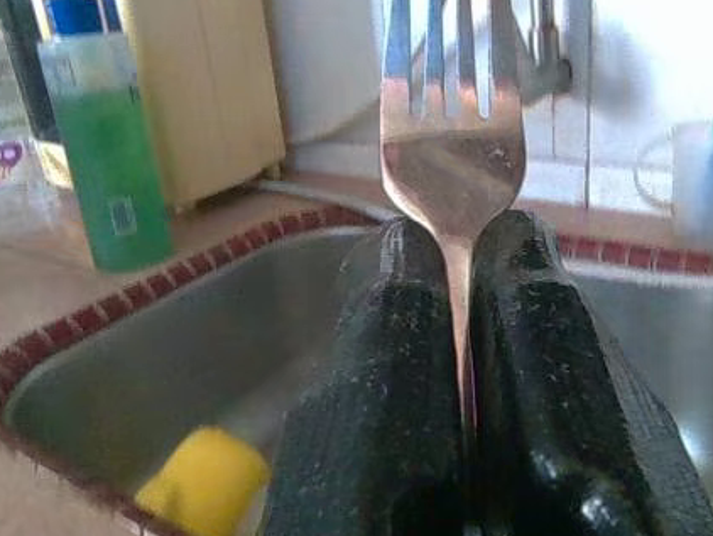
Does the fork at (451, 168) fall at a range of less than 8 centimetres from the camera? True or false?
false
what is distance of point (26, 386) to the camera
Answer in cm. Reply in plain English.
In camera coordinates, point (26, 386) has a depth of 42.0 centimetres.
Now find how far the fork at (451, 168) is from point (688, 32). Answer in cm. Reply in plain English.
The actual distance between point (688, 32) and the fork at (451, 168) is close to 42.5 centimetres.
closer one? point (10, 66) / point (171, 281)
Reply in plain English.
In the depth comparison of point (10, 66) and point (171, 281), the closer one is point (171, 281).
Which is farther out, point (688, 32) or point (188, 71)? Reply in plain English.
From the camera's viewpoint, the farther of point (688, 32) and point (188, 71) is point (188, 71).
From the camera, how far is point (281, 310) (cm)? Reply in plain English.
The camera's distance to point (281, 310) comes out to 58.6 centimetres.
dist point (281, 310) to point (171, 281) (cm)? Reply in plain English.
The distance separating point (281, 310) and point (171, 281) is roughly 10.6 centimetres.
